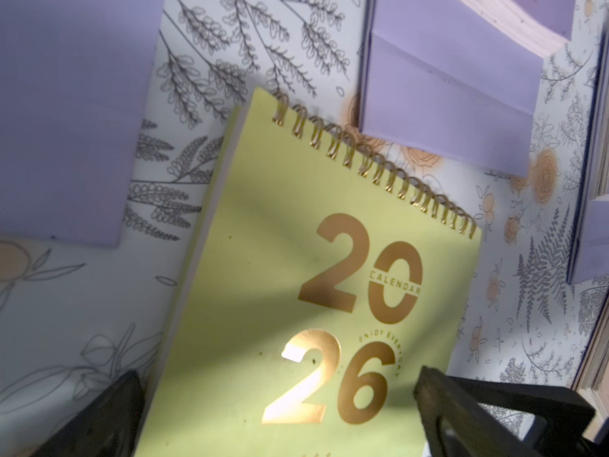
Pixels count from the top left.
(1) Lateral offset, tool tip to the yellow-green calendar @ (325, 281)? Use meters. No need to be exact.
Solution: 0.02 m to the right or so.
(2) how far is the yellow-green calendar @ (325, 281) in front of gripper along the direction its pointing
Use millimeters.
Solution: Something like 30 mm.
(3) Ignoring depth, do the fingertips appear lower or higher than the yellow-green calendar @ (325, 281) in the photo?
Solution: In the photo, the fingertips appear lower than the yellow-green calendar @ (325, 281).
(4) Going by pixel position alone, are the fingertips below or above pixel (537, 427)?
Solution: The fingertips appear above pixel (537, 427) in the image.
